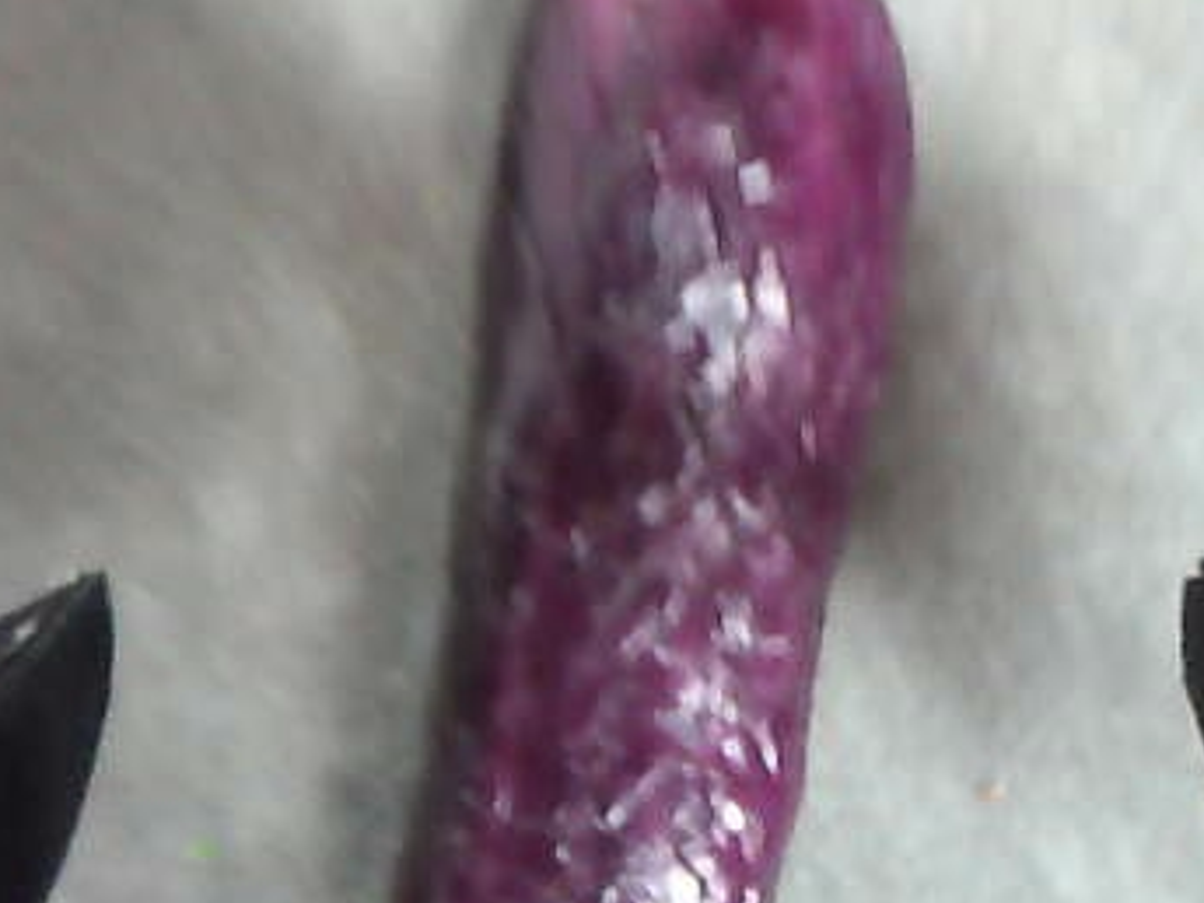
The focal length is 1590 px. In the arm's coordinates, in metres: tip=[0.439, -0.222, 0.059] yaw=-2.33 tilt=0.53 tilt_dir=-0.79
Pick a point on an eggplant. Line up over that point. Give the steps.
Eggplant: at (680, 582)
Spot straight below the gripper: (650, 616)
Error right in the image ~ 0.004 m
Error up in the image ~ 0.003 m
Image right, in the arm's axes = (cos(yaw), sin(yaw)) = (cos(-2.33), sin(-2.33)) = (-0.688, -0.725)
Image up, in the arm's axes = (-sin(yaw), cos(yaw)) = (0.725, -0.688)
Move = error right * image right + error up * image up = 0.004 * (-0.688, -0.725) + 0.003 * (0.725, -0.688) = (-0.001, -0.005) m
New position = tip + move = (0.439, -0.222) + (-0.001, -0.005) = (0.438, -0.227) m
Length of the move = sqrt((-0.001)**2 + (-0.005)**2) = 0.005 m
Lined up before moving (within 0.02 m)? 0.005 < 0.02, so yes
